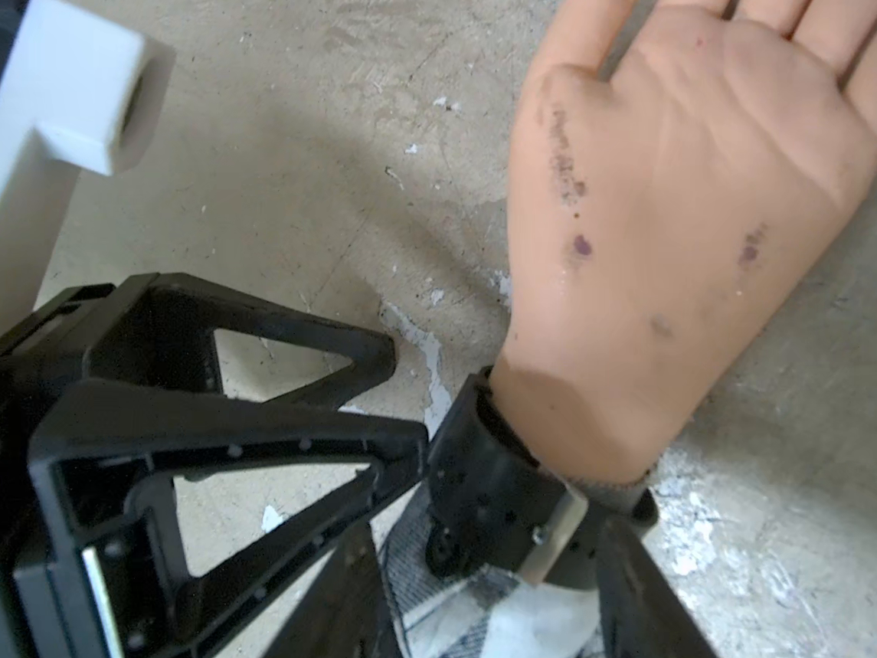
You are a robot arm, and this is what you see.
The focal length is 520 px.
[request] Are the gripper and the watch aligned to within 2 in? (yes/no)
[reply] Yes.
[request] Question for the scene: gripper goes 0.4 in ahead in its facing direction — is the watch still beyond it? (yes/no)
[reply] Yes.
